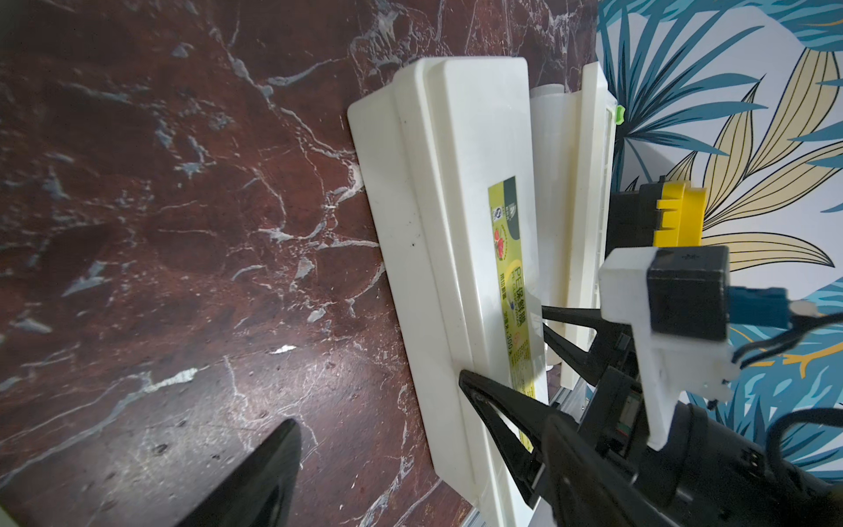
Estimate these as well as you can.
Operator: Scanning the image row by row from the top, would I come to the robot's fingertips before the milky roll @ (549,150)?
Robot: No.
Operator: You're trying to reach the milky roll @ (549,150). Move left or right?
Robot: Right.
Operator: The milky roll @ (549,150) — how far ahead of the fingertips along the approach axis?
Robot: 0.287 m.
